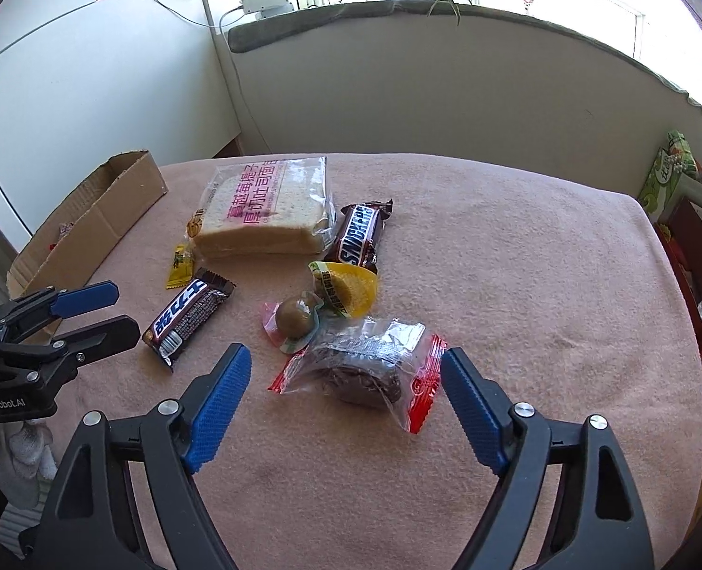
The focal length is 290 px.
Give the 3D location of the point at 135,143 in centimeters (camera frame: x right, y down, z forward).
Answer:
(-43.6, -28.2, 41.6)

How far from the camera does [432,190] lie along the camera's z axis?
23.9 cm

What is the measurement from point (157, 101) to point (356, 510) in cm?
72.4

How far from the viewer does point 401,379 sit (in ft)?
0.41

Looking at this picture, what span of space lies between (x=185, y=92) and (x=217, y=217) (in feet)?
1.87

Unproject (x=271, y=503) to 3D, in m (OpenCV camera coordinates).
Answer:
(-0.039, 0.111, 0.112)

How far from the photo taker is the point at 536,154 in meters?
0.54

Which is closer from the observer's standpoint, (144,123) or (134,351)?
(134,351)

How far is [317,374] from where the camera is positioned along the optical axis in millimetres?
135

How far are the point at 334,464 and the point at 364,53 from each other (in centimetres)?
67.9

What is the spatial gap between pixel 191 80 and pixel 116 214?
1.603 ft

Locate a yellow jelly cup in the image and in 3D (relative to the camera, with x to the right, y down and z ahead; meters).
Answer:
(346, 288), at (-0.003, 0.002, 0.161)

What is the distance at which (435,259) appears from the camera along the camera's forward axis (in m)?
0.20

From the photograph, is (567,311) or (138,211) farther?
(138,211)

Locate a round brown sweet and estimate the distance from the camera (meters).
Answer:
[295, 322], 0.163 meters

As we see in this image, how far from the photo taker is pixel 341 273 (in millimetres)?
159

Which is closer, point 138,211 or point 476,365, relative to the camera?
point 476,365

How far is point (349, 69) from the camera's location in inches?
20.13

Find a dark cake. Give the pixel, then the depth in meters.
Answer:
[365, 373], 0.125 meters

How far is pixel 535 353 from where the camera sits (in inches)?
5.61
